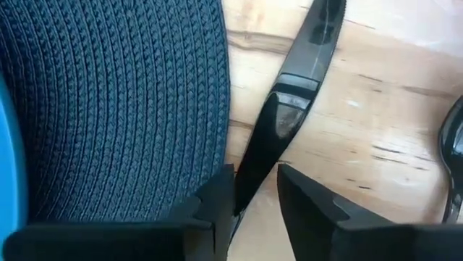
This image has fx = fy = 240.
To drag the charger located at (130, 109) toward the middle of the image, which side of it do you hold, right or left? right
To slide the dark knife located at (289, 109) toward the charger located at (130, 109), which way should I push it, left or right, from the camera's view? left
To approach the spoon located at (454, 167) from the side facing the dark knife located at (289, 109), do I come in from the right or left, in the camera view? left
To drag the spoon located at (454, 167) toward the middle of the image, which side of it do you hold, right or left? left
